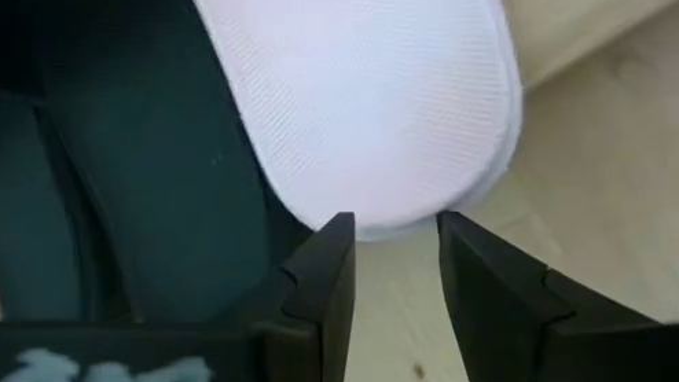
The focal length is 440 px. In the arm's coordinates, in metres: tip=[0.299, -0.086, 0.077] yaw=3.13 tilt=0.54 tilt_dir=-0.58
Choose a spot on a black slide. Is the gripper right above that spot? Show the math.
Black slide: pixel (118, 151)
Going straight down, the gripper lands at: (399, 225)
Gap right in the image ≈ -0.115 m
Gap up in the image ≈ 0.015 m
Image right, in the arm's axes = (cos(yaw), sin(yaw)) = (cos(3.13), sin(3.13)) = (-1.000, 0.012)
Image up, in the arm's axes = (-sin(yaw), cos(yaw)) = (-0.012, -1.000)
Move = gap right · image right + gap up · image up = -0.115 · (-1.000, 0.012) + 0.015 · (-0.012, -1.000) = (0.115, -0.016) m
Target = tip + move = (0.299, -0.086) + (0.115, -0.016) = (0.414, -0.102) m
Length of the move = √(0.115² + (-0.016)²) = 0.116 m
Lined up (within 0.02 m)? 0.116 ≥ 0.02, so no
